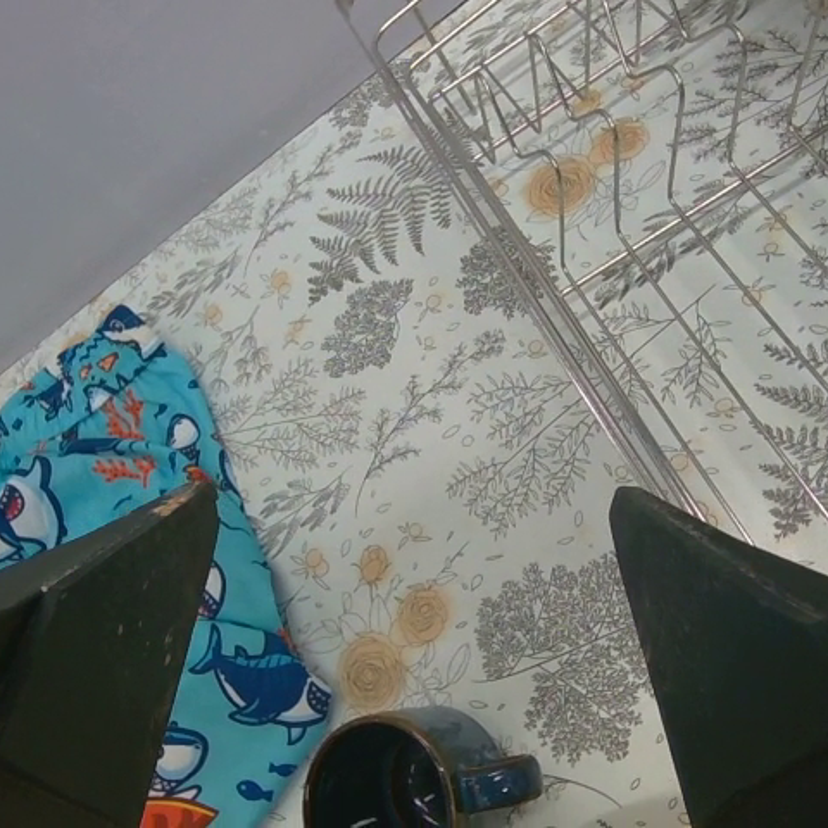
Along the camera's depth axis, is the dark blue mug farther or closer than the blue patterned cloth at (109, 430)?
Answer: closer
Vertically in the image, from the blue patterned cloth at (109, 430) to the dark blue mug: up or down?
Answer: down
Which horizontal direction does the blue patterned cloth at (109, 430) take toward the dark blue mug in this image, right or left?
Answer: right
